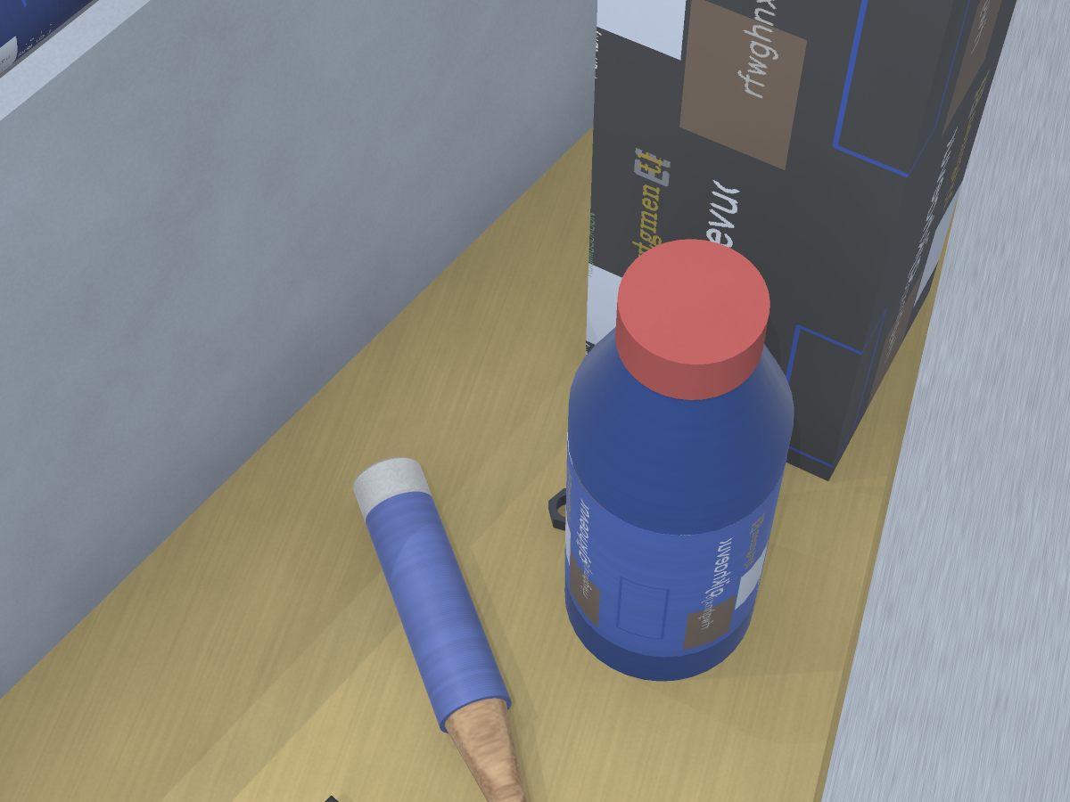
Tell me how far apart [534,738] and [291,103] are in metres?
0.164

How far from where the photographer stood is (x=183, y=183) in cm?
41.0

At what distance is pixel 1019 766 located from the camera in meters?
1.238

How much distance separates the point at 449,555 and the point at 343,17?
13.6cm

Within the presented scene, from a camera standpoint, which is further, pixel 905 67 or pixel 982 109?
pixel 982 109

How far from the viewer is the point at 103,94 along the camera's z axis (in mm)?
371

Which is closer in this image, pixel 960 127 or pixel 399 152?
pixel 960 127

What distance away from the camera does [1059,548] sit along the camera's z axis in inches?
52.01

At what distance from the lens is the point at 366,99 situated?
1.485 ft

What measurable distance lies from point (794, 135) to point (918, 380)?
1.018m

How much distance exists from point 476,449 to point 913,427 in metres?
0.909

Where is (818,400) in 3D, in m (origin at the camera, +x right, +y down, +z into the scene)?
(0.071, 0.000, 0.476)

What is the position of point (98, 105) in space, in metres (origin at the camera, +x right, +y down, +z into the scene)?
(-0.085, -0.058, 0.372)

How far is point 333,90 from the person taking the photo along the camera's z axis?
0.438 meters

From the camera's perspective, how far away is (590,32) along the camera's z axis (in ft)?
1.742

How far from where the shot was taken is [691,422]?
38.5cm
